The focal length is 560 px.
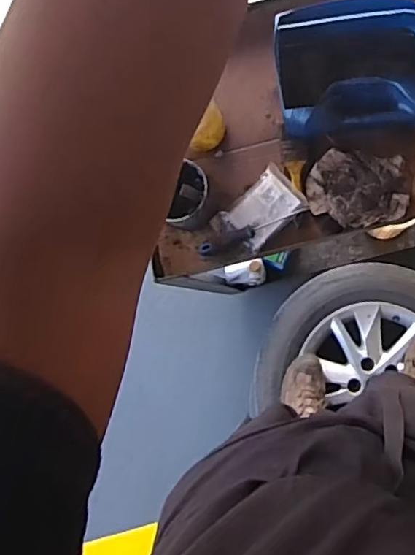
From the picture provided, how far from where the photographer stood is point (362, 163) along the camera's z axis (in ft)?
2.986

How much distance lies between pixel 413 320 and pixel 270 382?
0.419 meters

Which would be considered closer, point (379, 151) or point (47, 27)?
point (47, 27)

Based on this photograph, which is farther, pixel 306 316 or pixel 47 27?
pixel 306 316

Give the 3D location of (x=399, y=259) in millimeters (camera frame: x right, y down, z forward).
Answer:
(582, -53, 1633)

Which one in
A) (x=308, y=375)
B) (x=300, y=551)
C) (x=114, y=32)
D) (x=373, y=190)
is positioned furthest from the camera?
(x=308, y=375)

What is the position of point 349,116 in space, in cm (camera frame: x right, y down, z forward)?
(22.8, -25.9, 84.7)

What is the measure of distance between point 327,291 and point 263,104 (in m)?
0.697

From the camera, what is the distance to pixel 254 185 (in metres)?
0.948

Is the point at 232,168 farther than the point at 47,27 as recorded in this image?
Yes

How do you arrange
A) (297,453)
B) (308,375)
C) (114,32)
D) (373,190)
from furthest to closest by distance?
(308,375), (373,190), (297,453), (114,32)

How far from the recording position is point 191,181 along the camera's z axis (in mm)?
896

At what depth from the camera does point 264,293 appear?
1712 mm

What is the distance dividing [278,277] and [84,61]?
4.974 ft

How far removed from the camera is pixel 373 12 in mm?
863

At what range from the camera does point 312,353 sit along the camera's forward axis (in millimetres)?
1525

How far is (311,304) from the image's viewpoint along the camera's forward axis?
1.533m

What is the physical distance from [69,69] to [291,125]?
72.5 centimetres

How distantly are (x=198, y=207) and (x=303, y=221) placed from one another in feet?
0.609

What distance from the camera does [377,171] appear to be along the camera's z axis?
2.957 feet

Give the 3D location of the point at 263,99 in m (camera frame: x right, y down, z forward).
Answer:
(0.101, -0.324, 0.975)

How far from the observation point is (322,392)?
1.462 m

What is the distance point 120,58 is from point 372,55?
129.6cm
